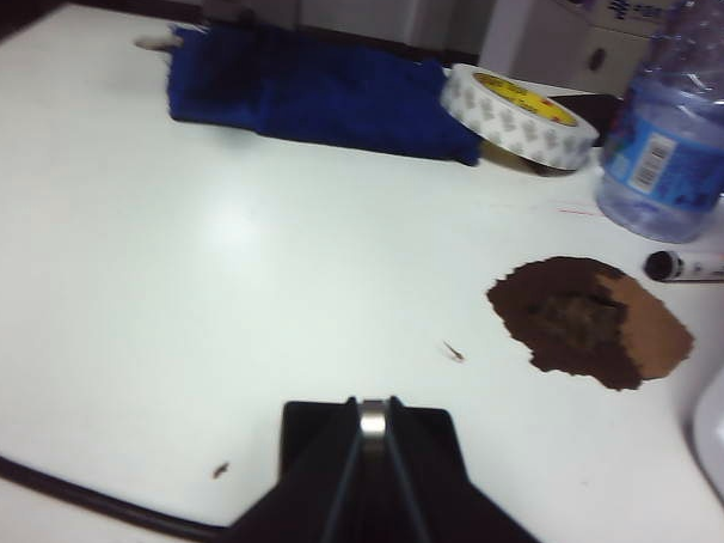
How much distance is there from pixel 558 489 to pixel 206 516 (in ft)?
0.35

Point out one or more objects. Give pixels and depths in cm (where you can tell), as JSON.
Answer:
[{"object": "blue cloth", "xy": [313, 92], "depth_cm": 37.2}, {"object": "marker", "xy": [691, 267], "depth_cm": 29.0}, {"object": "USB flash drive", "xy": [373, 418], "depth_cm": 9.1}, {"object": "tape roll", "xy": [519, 115], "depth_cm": 35.2}, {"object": "box", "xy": [434, 429]}]

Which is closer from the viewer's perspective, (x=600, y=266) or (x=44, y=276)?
(x=44, y=276)

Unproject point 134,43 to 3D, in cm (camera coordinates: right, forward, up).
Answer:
(-18.8, 45.0, 18.8)

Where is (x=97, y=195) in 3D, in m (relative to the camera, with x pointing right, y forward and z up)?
(-0.128, 0.264, 0.037)

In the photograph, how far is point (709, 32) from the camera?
11.35 inches

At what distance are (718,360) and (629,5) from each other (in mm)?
1560

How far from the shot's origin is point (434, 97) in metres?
0.41

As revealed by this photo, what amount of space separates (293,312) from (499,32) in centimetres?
218.7

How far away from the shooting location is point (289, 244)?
256 millimetres

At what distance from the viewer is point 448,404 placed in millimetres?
192

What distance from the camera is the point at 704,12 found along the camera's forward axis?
0.961 ft

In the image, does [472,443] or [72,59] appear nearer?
[472,443]

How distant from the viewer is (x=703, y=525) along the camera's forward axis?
0.569 ft

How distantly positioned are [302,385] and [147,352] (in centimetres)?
5.4

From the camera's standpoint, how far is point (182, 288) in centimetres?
21.7

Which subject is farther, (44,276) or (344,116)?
(344,116)

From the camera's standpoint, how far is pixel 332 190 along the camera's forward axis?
1.008 feet
